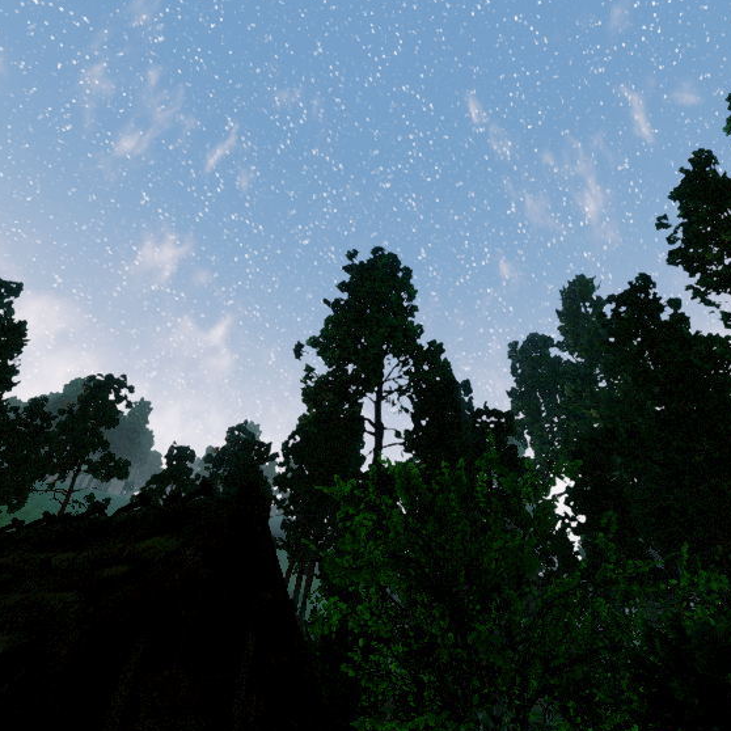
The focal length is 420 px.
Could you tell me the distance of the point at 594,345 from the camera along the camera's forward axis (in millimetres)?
72171

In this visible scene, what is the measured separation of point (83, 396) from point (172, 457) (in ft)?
46.5

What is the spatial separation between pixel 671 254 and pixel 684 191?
5.57m

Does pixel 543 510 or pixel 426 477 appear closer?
pixel 543 510

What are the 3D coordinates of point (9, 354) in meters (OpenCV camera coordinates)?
(-44.69, -1.47, 53.40)

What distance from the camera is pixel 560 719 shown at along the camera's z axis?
1743 inches

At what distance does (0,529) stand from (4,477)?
4934cm

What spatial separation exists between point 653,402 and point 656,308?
11.3 meters

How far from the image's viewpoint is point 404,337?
50.6m

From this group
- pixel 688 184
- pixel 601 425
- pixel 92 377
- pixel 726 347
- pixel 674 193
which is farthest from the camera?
pixel 601 425

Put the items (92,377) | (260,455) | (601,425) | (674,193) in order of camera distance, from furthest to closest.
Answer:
(601,425) → (92,377) → (260,455) → (674,193)

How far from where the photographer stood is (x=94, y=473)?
50813 mm

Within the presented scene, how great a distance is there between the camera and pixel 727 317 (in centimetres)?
3447

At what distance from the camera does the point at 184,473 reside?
58106 mm

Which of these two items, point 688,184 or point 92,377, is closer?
point 688,184

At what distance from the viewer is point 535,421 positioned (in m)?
78.8

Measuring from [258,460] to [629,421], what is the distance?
54.9 metres

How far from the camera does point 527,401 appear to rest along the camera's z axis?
78.5m

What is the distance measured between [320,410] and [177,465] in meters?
20.6

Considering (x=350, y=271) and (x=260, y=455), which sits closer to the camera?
(x=260, y=455)

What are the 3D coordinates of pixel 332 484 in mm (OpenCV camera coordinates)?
(-3996, 14428, 51957)

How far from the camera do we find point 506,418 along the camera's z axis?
4869 cm

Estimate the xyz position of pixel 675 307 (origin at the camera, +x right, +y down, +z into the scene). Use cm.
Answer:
(3009, -568, 4000)
